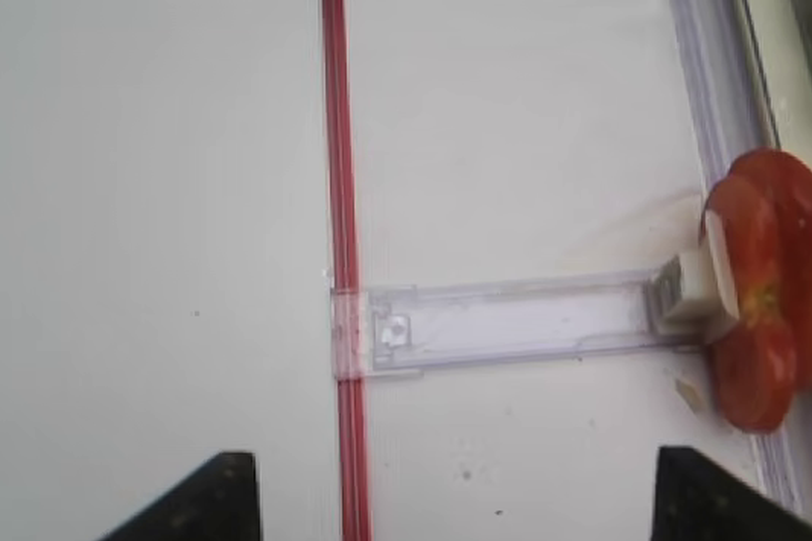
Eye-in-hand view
how far is the tomato slice at column 751, row 360 off the gripper centerline, left or right?
Answer:
Right 10.4 centimetres
Distance the end effector must still advance to come level with the tomato slice at column 751, row 360?
Answer:
13.4 centimetres
